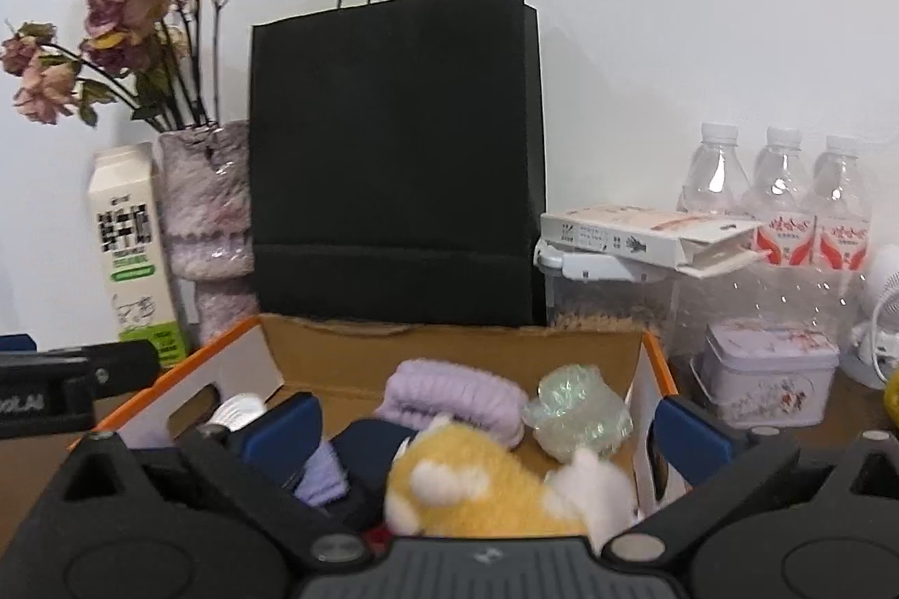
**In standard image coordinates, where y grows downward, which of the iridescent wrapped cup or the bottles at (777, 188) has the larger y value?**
the iridescent wrapped cup

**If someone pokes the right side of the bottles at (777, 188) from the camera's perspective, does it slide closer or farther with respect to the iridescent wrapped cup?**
closer

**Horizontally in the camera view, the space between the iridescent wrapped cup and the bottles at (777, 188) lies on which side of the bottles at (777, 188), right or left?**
left

